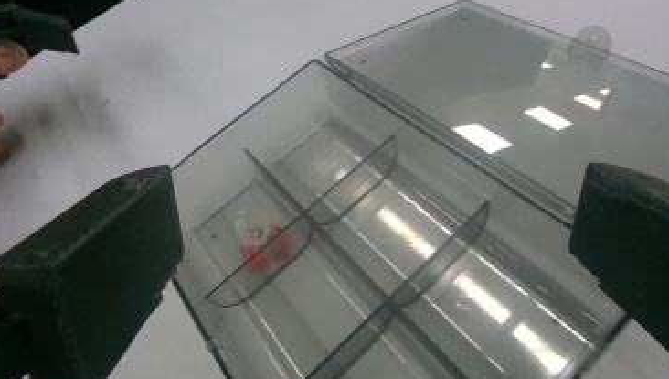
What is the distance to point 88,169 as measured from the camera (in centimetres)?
29.2

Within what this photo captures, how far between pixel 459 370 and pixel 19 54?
350 millimetres

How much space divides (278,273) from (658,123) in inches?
8.12

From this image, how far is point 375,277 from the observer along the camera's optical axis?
7.46 inches

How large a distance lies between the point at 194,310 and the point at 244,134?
0.314 feet

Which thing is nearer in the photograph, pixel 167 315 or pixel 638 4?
pixel 167 315

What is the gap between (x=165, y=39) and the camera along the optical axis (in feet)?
1.184

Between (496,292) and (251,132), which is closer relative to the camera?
(496,292)

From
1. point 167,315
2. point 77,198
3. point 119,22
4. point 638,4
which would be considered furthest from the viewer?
point 119,22

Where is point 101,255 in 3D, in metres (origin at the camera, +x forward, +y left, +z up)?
(0.060, 0.035, -0.010)

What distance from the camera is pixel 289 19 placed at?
1.076 ft

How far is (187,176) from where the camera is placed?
209 millimetres

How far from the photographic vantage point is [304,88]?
0.224 m

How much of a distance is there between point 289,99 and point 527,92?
0.448ft

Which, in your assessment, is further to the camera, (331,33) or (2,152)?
(2,152)

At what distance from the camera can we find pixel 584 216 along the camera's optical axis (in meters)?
0.080

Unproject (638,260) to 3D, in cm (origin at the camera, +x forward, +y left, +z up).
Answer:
(6.9, -5.4, -1.3)

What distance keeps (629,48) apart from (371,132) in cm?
15.7

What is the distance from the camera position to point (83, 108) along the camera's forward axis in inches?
13.19

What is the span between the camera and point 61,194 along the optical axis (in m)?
0.285

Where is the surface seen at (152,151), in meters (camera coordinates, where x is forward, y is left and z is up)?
(0.284, 0.128, 0.027)

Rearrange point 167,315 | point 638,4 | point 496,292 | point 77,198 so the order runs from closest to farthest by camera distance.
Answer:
point 496,292
point 167,315
point 638,4
point 77,198

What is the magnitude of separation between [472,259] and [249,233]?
11.8cm
